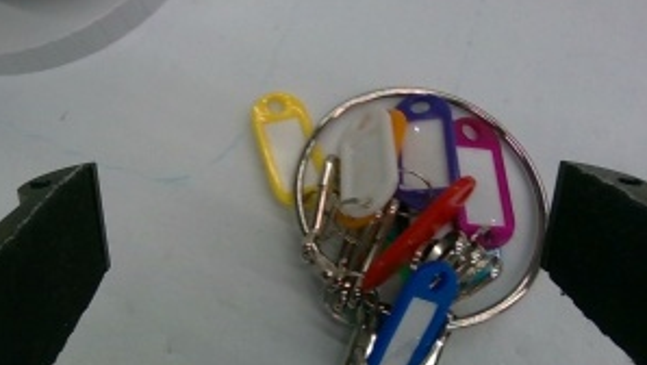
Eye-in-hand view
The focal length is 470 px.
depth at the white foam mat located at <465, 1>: 20 cm
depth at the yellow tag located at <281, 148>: 18 cm
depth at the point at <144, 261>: 17 cm
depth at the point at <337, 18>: 20 cm
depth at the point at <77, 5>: 19 cm
